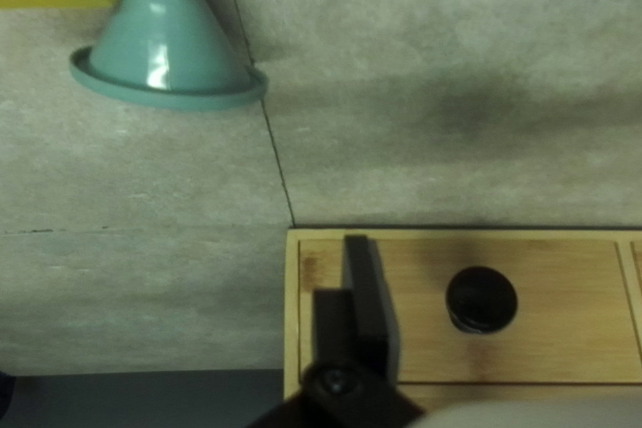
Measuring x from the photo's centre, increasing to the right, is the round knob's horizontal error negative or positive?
positive
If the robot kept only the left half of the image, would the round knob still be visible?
no
